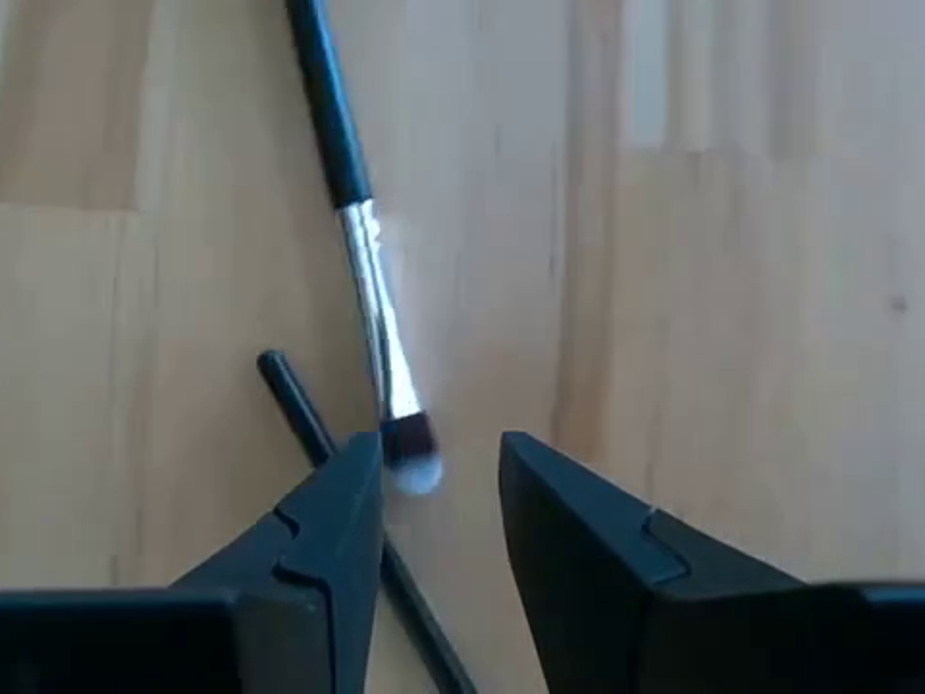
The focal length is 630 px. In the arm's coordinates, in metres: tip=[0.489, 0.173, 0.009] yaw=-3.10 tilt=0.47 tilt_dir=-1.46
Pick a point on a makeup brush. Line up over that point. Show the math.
Makeup brush: pixel (411, 450)
Where the gripper would land: (449, 449)
Offset right in the picture ~ -0.008 m
Offset up in the picture ~ 0.000 m
Picture right, in the arm's axes = (cos(yaw), sin(yaw)) = (cos(-3.10), sin(-3.10)) = (-0.999, -0.042)
Picture up, in the arm's axes = (-sin(yaw), cos(yaw)) = (0.042, -0.999)
Move = offset right * picture right + offset up * picture up = -0.008 * (-0.999, -0.042) + 0.000 * (0.042, -0.999) = (0.008, 0.000) m
Target = tip + move = (0.489, 0.173) + (0.008, 0.000) = (0.497, 0.173) m
Length of the move = sqrt(0.008**2 + 0.000**2) = 0.008 m
Lined up before the move (within 0.02 m)? 0.008 < 0.02, so yes
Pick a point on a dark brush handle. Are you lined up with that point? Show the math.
Dark brush handle: pixel (334, 132)
Where the gripper would land: (449, 449)
Offset right in the picture ~ -0.023 m
Offset up in the picture ~ 0.060 m
Picture right, in the arm's axes = (cos(yaw), sin(yaw)) = (cos(-3.10), sin(-3.10)) = (-0.999, -0.042)
Picture up, in the arm's axes = (-sin(yaw), cos(yaw)) = (0.042, -0.999)
Move = offset right * picture right + offset up * picture up = -0.023 * (-0.999, -0.042) + 0.060 * (0.042, -0.999) = (0.025, -0.059) m
Target = tip + move = (0.489, 0.173) + (0.025, -0.059) = (0.514, 0.114) m
Length of the move = sqrt(0.025**2 + (-0.059)**2) = 0.064 m
Lined up (within 0.02 m)? 0.064 >= 0.02, so no
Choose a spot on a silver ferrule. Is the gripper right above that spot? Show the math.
Silver ferrule: pixel (361, 224)
Where the gripper would land: (449, 449)
Offset right in the picture ~ -0.017 m
Offset up in the picture ~ 0.043 m
Picture right, in the arm's axes = (cos(yaw), sin(yaw)) = (cos(-3.10), sin(-3.10)) = (-0.999, -0.042)
Picture up, in the arm's axes = (-sin(yaw), cos(yaw)) = (0.042, -0.999)
Move = offset right * picture right + offset up * picture up = -0.017 * (-0.999, -0.042) + 0.043 * (0.042, -0.999) = (0.019, -0.042) m
Target = tip + move = (0.489, 0.173) + (0.019, -0.042) = (0.508, 0.131) m
Length of the move = sqrt(0.019**2 + (-0.042)**2) = 0.046 m
Lined up (within 0.02 m)? 0.046 >= 0.02, so no
